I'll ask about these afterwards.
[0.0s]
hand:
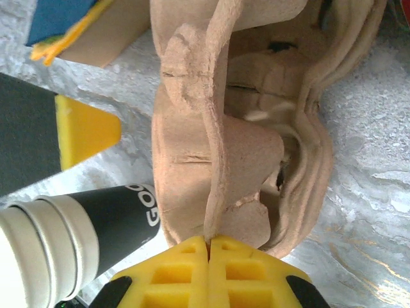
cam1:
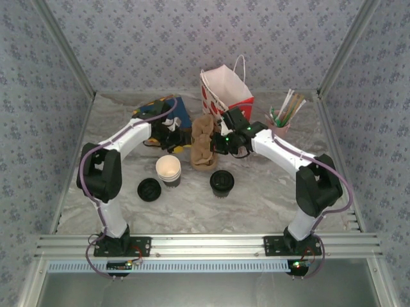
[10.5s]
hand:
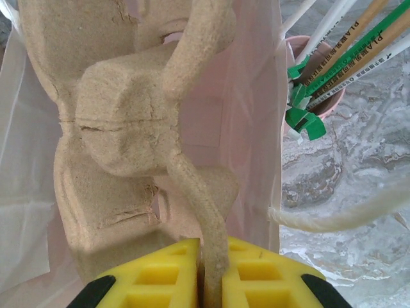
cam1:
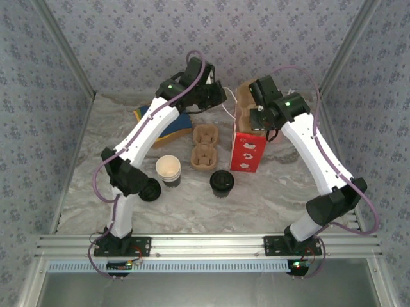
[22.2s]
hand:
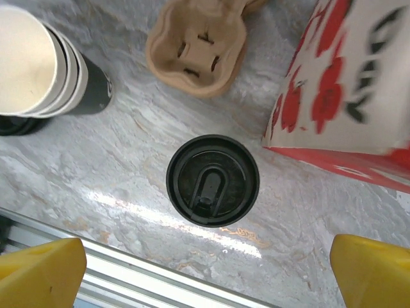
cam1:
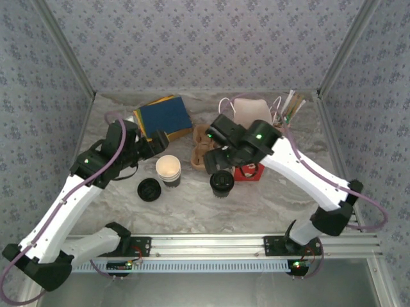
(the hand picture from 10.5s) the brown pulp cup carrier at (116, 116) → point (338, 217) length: 0.383 m
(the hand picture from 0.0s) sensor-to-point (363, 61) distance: 0.164 m
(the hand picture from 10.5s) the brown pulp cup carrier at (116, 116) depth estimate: 0.069 m
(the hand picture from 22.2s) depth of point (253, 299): 0.355 m
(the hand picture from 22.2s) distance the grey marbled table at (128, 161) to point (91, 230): 0.117 m
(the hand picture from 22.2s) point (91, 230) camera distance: 0.364 m
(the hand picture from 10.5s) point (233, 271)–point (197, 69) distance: 0.054 m
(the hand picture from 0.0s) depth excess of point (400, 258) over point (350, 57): 0.043 m
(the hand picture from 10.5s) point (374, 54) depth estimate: 0.235 m
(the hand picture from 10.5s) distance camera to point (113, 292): 0.057 m
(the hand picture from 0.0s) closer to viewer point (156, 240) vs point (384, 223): point (384, 223)
